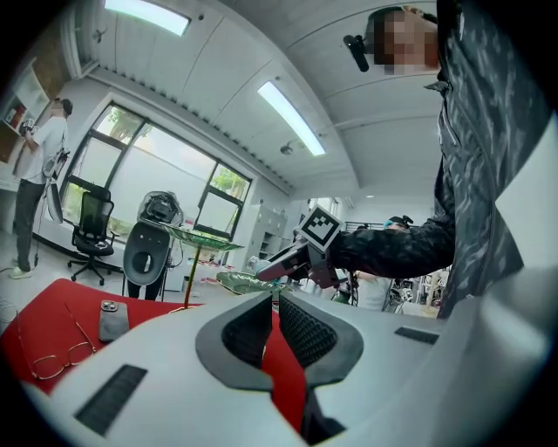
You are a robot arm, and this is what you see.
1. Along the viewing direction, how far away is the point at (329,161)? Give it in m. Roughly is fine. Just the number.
2.4
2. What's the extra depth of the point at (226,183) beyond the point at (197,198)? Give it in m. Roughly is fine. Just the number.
0.4
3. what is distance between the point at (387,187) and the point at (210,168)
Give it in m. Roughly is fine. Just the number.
3.8
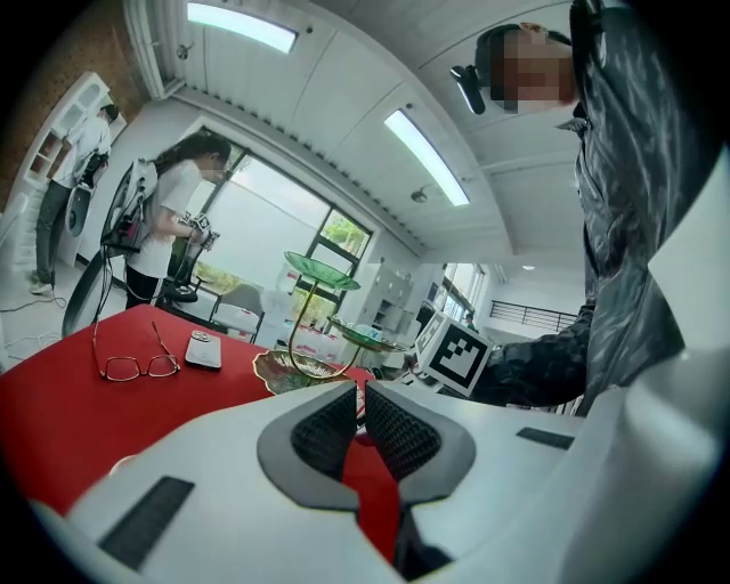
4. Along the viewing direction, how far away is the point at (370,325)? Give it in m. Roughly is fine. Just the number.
2.8
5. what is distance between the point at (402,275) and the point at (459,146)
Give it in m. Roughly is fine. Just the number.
2.3
